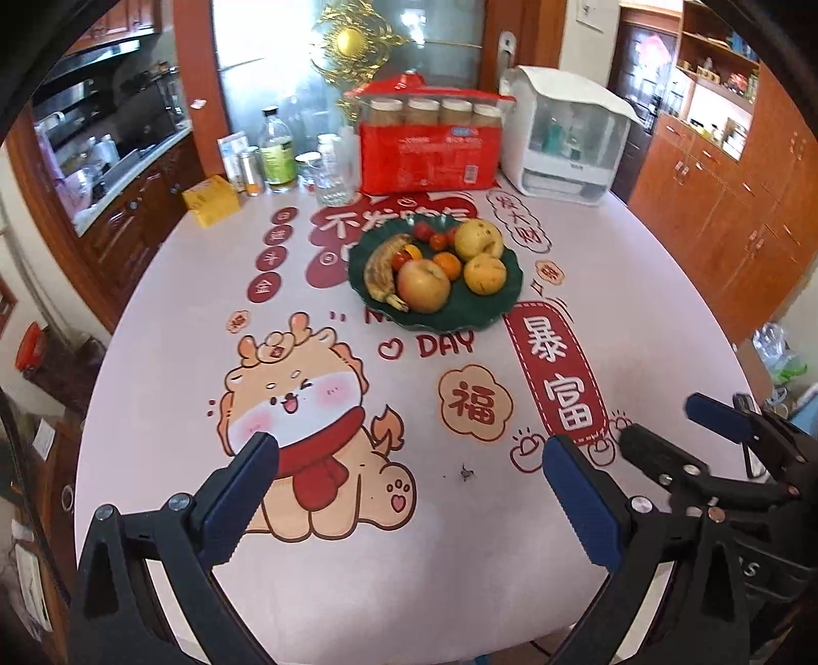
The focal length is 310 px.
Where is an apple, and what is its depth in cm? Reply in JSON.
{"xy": [424, 287], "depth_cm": 34.6}
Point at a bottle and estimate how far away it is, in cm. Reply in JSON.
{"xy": [276, 137], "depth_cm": 50.4}
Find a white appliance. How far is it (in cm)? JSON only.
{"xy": [566, 128], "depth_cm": 46.6}
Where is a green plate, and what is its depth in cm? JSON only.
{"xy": [467, 310], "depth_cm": 38.9}
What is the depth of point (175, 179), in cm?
128.8
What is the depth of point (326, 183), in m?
0.52
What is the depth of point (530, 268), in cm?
45.2
